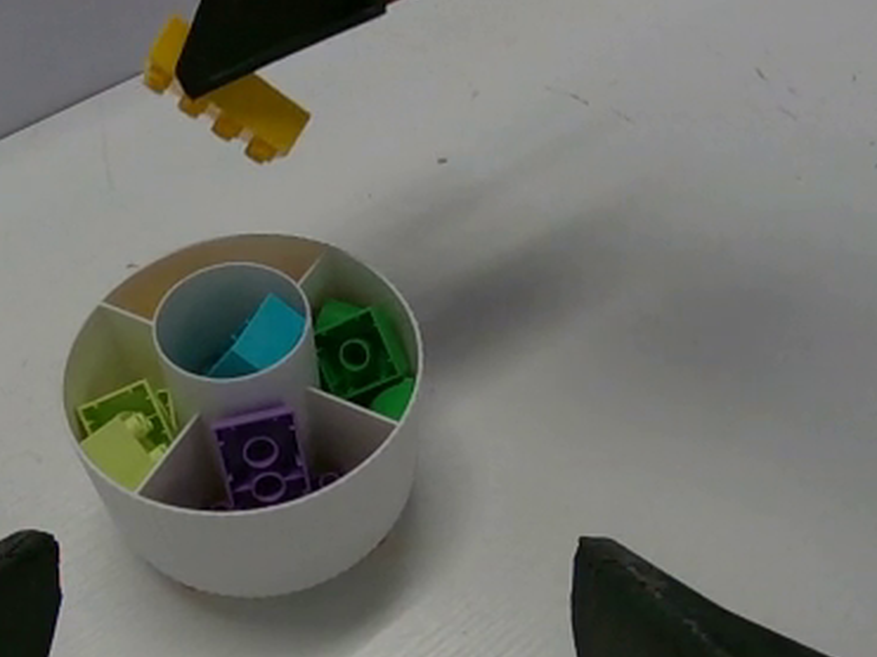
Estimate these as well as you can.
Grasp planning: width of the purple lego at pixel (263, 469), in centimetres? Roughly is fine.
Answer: 3
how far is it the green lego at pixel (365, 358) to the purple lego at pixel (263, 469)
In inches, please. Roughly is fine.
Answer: 3
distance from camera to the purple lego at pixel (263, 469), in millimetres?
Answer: 358
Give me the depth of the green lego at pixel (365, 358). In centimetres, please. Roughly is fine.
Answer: 40
